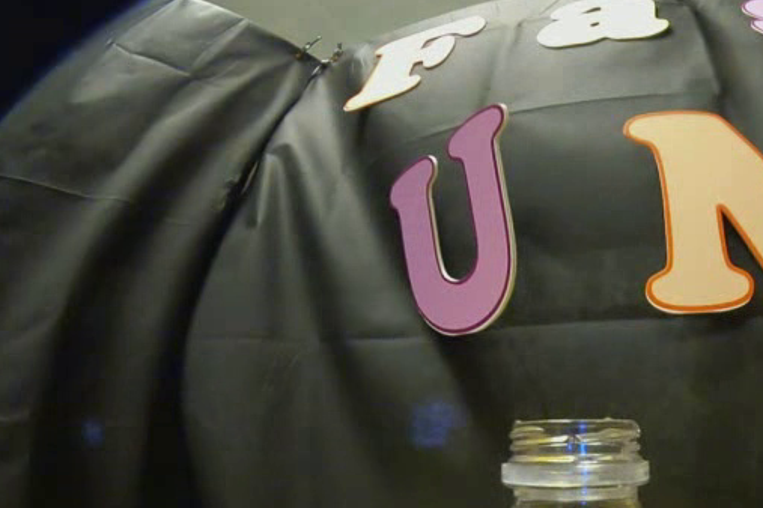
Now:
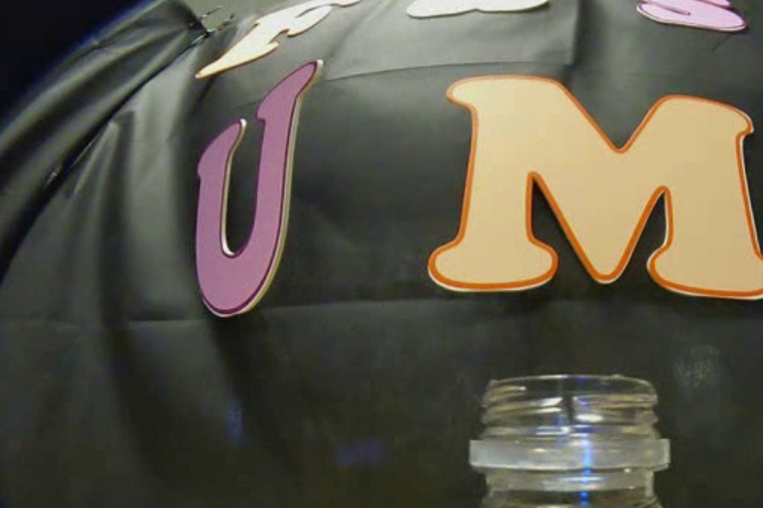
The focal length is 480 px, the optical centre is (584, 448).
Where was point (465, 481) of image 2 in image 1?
[687, 475]
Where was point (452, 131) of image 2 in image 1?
[634, 165]
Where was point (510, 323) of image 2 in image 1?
[718, 339]
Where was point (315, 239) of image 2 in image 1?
[534, 268]
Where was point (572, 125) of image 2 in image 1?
[743, 157]
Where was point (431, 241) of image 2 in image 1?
[644, 269]
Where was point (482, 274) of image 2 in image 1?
[692, 298]
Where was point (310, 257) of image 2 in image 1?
[533, 284]
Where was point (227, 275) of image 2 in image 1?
[454, 300]
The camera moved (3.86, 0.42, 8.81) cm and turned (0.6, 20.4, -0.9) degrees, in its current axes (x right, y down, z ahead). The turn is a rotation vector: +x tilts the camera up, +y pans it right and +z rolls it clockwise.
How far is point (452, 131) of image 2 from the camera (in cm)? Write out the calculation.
In image 1: (634, 165)
Lens distortion: too large to triangulate
Estimated depth ≈ 41.3 cm
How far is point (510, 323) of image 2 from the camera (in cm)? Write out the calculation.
In image 1: (718, 339)
Lens distortion: too large to triangulate
Estimated depth ≈ 44.4 cm
